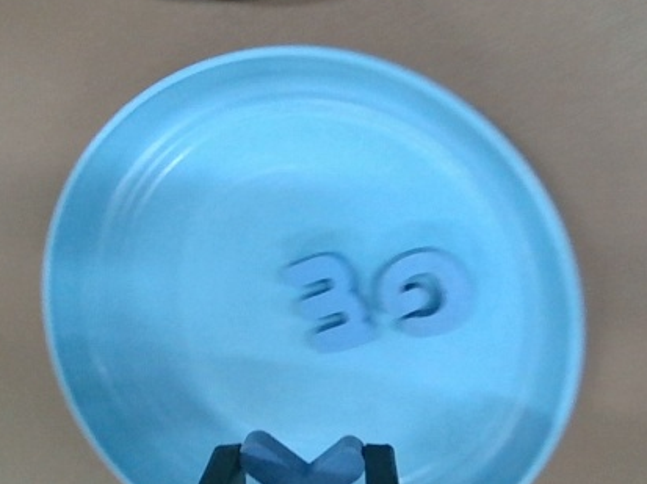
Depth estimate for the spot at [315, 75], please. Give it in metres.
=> 0.211 m
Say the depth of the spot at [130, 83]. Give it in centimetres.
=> 24.7 cm
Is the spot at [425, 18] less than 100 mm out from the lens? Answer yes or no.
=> No
